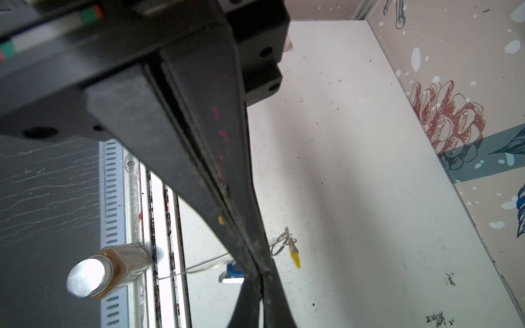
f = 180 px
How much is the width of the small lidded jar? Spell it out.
five centimetres

